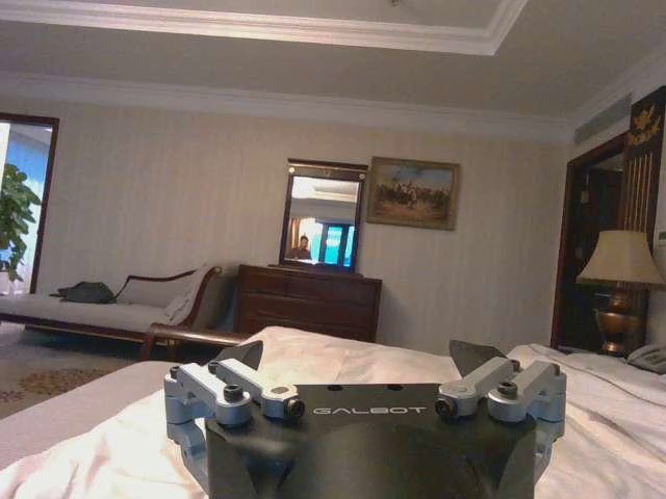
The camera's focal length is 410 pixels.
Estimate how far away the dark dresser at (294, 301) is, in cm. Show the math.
Physical span: about 110.3 cm
Opposite edges: (239, 298), (378, 308)
Span in the image = sqrt((378 - 239)^2 + (308 - 298)^2) = 139 px
Depth = focal length * physical span / span in the image = 410 * 110.3 / 139 = 325.3 cm
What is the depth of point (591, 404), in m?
1.08
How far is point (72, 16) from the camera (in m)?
2.91
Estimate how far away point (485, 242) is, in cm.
365.4
